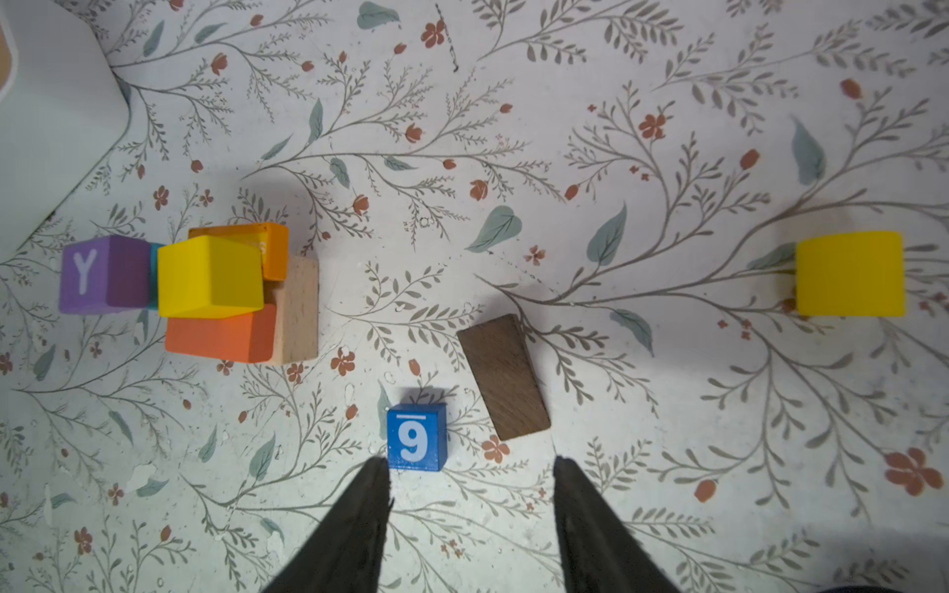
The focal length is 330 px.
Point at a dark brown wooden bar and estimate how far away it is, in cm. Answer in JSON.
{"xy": [503, 377], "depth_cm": 17.0}
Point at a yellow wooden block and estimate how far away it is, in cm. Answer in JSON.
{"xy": [850, 272], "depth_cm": 13.0}
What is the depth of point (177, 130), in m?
0.255
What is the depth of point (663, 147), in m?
0.173
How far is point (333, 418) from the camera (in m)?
0.207
